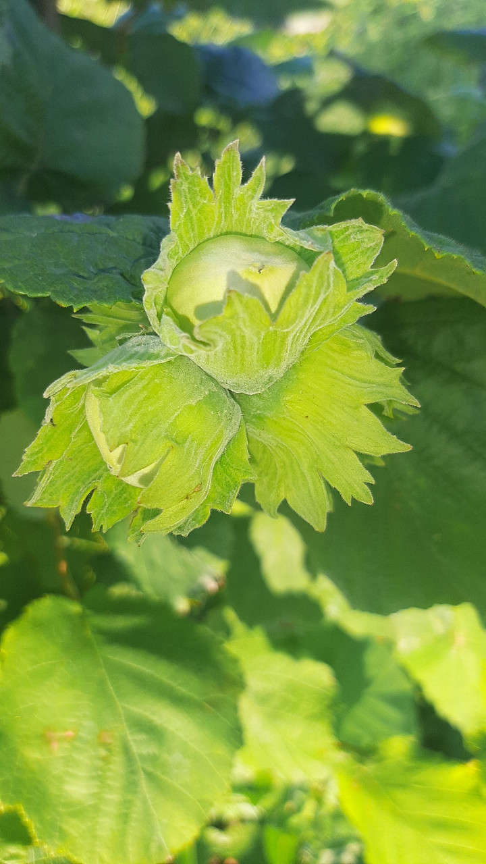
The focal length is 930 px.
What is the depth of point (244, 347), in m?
0.110
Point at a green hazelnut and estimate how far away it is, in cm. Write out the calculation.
Location: (233, 274)
Edges: (167, 289), (302, 258)
Span in pixels = √((302 - 167)² + (289 - 258)²) = 139 px
Actual span ≈ 1.6 cm
Depth = focal length × actual span / span in pixels = 930 × 1.6 / 139 = 10.7 cm
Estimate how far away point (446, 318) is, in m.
0.160
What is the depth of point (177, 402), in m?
0.114
